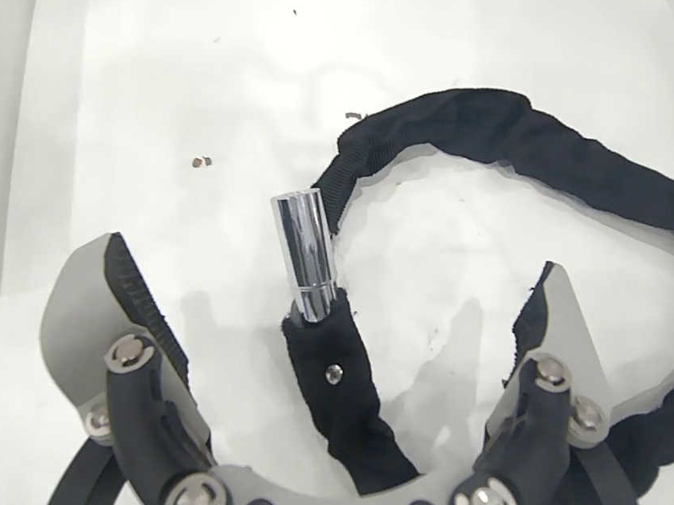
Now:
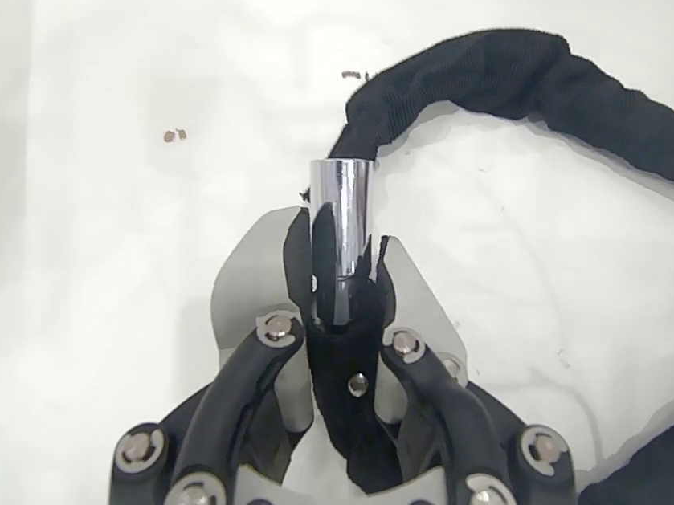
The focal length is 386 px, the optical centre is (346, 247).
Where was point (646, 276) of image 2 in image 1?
[603, 296]
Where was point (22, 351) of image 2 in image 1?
hidden
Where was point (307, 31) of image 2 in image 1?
[317, 77]
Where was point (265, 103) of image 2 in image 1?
[279, 137]
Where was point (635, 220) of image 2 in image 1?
[595, 247]
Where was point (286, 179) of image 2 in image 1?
hidden
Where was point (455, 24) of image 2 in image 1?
[445, 75]
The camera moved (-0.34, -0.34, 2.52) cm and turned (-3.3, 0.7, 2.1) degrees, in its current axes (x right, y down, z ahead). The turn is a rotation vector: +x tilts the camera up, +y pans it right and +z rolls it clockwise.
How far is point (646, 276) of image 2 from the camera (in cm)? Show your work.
Match in image 1: (603, 296)
Lens distortion: too large to triangulate
Depth by eye ≈ 14.6 cm
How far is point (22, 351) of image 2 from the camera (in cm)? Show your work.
Match in image 1: hidden, so can't triangulate
Depth by eye ≈ 13.6 cm
